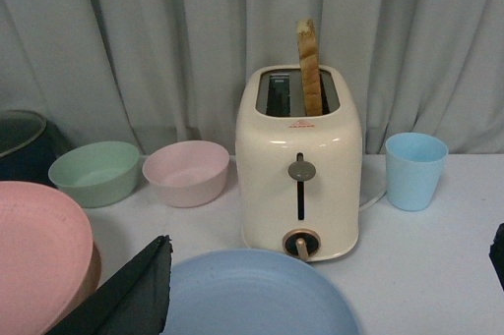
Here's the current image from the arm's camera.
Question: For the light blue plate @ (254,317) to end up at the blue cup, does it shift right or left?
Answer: right

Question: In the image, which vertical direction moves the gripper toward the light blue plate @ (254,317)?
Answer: down

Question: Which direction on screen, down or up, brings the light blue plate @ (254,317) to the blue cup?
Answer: up

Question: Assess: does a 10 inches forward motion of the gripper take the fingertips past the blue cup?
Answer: no

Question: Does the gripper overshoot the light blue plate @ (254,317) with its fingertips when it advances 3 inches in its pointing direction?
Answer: no

